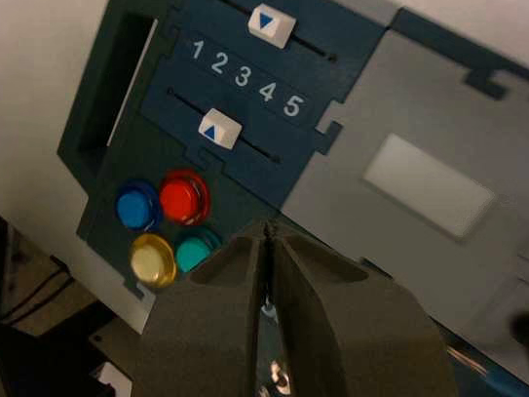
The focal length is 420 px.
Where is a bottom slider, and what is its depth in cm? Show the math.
Pixel: (219, 129)
Opposite edges: (202, 120), (238, 138)
Span in pixels = sqrt((238 - 202)^2 + (138 - 120)^2) = 40 px
True span: about 2.0 cm
Depth = focal length * true span / span in pixels = 420 * 2.0 / 40 = 21.0 cm
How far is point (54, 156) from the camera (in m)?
0.398
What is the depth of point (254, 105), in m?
0.207
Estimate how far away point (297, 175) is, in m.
0.204
